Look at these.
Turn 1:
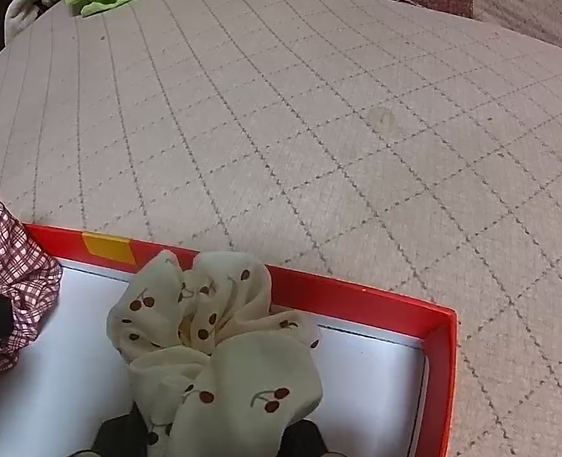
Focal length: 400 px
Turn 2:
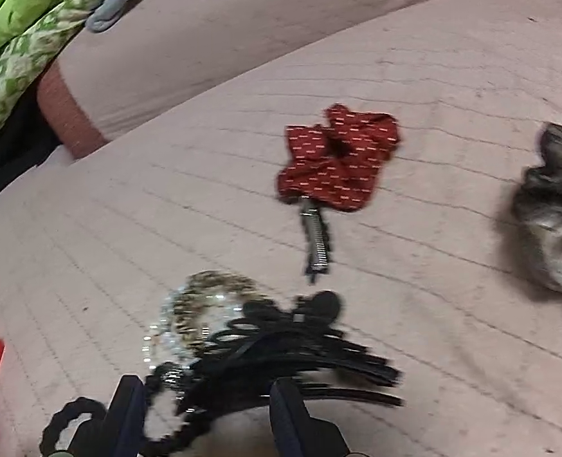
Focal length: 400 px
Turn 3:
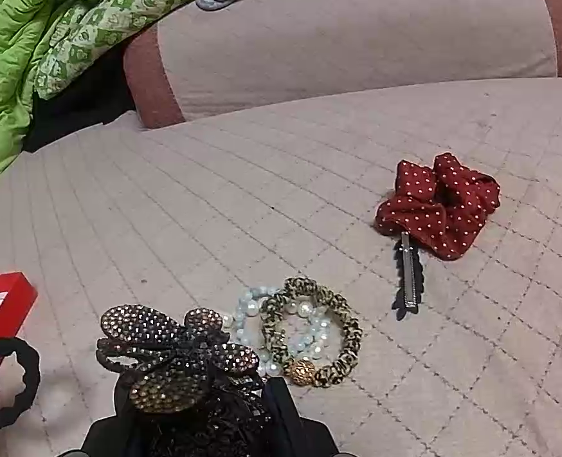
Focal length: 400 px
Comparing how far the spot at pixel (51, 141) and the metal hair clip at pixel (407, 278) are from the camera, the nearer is the metal hair clip at pixel (407, 278).
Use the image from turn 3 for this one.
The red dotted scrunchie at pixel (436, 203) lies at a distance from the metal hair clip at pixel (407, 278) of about 0.06m.
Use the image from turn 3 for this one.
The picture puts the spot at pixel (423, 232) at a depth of 0.25m.
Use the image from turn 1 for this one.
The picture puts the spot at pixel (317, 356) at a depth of 0.14m.
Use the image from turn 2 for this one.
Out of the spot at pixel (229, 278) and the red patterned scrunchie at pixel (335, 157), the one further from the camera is the red patterned scrunchie at pixel (335, 157).
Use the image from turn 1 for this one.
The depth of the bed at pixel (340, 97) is 0.24m.
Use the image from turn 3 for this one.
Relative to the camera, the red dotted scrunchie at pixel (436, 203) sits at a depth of 0.26m.
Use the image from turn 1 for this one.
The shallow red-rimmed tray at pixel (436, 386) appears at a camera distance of 0.11m.
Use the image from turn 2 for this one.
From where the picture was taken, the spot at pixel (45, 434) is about 0.21m away.
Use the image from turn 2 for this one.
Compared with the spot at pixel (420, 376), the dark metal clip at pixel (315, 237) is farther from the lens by 0.08m.
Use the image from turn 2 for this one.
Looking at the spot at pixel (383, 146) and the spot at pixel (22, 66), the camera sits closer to the spot at pixel (383, 146).
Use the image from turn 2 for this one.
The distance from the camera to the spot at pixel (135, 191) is 0.40m.
